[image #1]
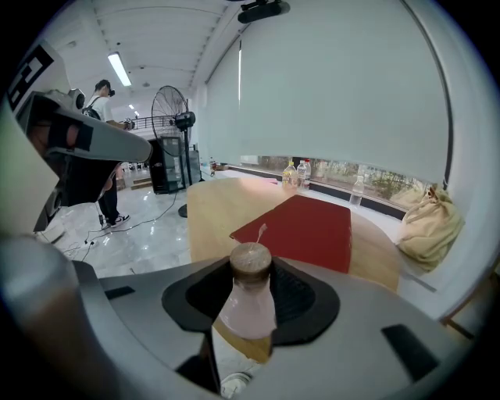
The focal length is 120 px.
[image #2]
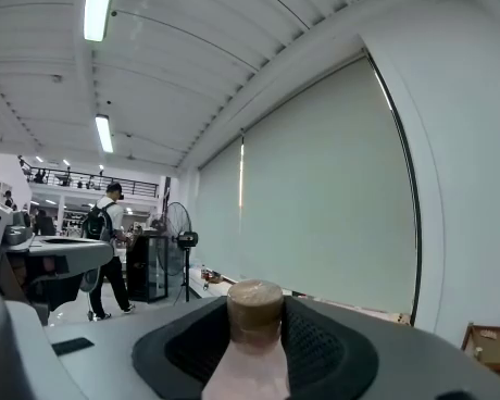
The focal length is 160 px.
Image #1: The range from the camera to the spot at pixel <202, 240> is 24 centimetres.
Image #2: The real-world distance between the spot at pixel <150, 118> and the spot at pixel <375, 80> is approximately 302 centimetres.
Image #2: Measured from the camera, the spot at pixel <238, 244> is 204 centimetres away.
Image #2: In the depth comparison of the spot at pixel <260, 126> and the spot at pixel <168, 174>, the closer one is the spot at pixel <260, 126>.
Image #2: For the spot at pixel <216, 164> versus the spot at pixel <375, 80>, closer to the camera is the spot at pixel <375, 80>.
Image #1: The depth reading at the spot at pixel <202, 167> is 279 centimetres.
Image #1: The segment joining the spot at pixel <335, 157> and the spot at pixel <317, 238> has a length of 65 centimetres.
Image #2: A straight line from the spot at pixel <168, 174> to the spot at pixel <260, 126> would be 314 centimetres long.
